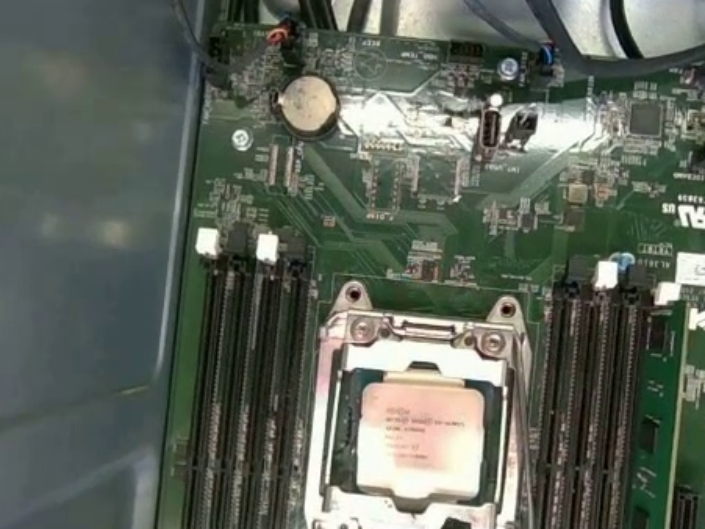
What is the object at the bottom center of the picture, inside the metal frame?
It is a computer processor sitting in its socket.
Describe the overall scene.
The view looks down on a green computer circuit board inside a metal case. Long dark memory slots run along both sides of a central metal socket, and cables cross the top edge. A plain bluish-gray surface fills the left side.
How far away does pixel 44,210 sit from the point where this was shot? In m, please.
0.148
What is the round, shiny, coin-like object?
A coin cell battery.
